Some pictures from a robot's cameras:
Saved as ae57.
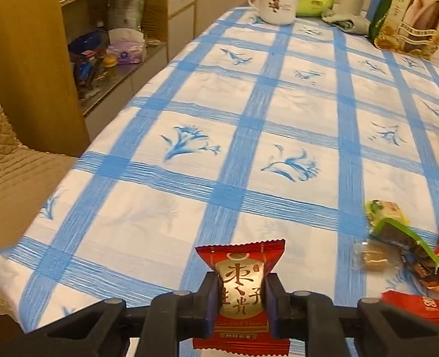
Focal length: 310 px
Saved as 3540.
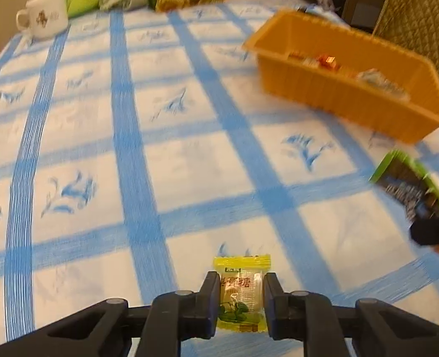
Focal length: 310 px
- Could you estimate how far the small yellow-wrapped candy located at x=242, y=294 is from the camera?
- 13.4 centimetres
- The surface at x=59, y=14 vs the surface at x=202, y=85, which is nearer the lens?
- the surface at x=202, y=85
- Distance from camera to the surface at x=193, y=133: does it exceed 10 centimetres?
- yes
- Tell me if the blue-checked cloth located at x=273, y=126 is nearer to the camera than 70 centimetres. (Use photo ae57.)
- yes
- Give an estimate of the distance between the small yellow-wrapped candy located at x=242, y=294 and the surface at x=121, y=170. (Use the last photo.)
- 19.8 centimetres
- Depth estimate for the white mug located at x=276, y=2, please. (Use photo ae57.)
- 56.9 centimetres
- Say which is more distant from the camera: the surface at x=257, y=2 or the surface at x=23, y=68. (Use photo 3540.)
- the surface at x=257, y=2
